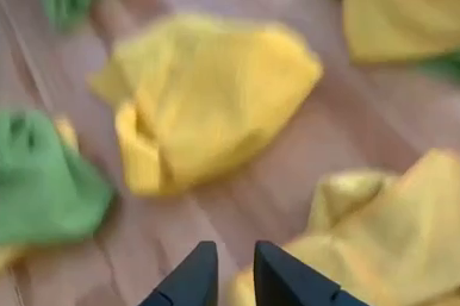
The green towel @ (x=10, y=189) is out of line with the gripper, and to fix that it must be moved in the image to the right.
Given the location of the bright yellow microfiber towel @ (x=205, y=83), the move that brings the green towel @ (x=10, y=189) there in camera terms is 16.5 cm to the right, 8.4 cm up and 1.8 cm back.
